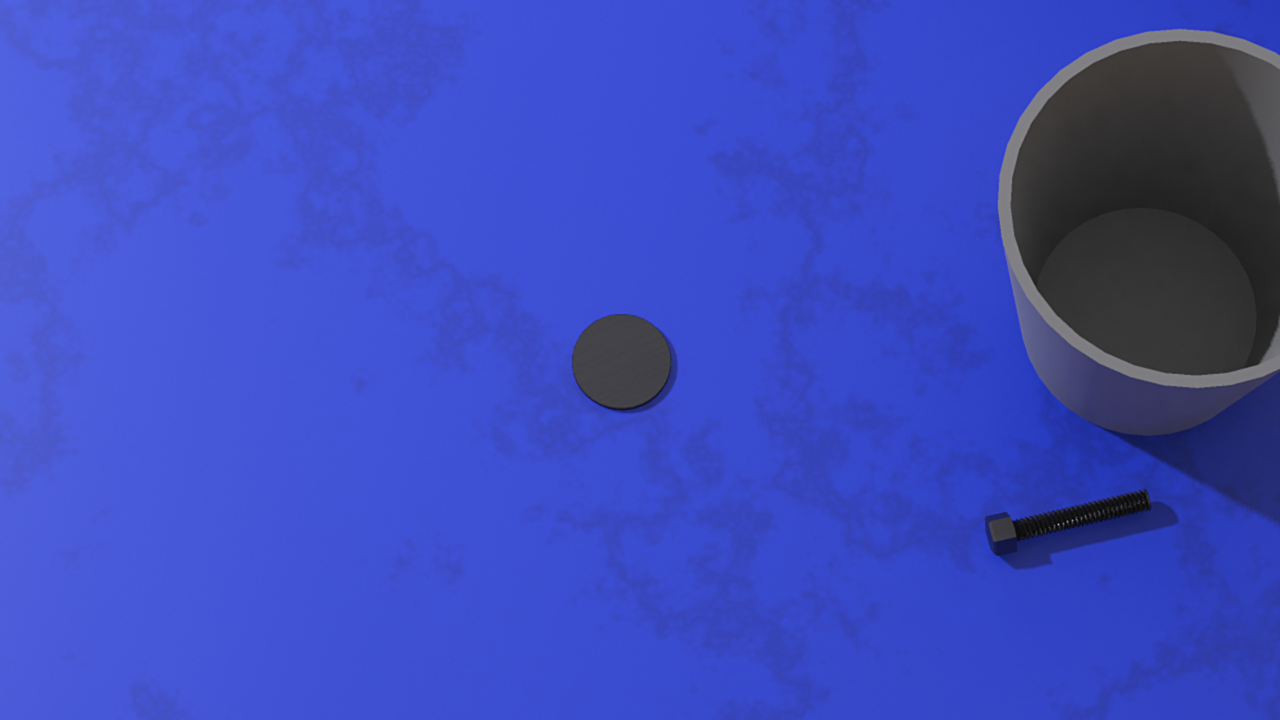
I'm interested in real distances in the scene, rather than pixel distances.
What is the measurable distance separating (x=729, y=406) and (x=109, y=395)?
159mm

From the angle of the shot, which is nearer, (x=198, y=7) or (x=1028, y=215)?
(x=1028, y=215)

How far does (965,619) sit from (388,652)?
0.479 ft

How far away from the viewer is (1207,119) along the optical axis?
1.000 m

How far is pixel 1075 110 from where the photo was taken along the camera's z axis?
0.984 m

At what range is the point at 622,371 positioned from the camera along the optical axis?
3.384 ft

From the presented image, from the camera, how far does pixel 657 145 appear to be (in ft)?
3.453

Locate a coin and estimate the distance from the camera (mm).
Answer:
(621, 362), 1032 mm

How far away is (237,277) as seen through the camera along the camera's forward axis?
1.041 meters

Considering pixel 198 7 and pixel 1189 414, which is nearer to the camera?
pixel 1189 414

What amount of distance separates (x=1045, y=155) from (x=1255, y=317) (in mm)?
85

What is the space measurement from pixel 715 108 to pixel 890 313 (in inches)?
2.85

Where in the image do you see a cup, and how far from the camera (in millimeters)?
[1149, 228], 1042 millimeters

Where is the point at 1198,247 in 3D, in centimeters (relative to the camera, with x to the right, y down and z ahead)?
(14.5, -2.9, 104.1)

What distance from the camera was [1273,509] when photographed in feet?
3.358

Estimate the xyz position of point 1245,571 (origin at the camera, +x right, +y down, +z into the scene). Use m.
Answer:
(0.154, 0.054, 1.019)

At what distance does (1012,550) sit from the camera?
3.328 feet

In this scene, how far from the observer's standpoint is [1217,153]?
1.012 metres
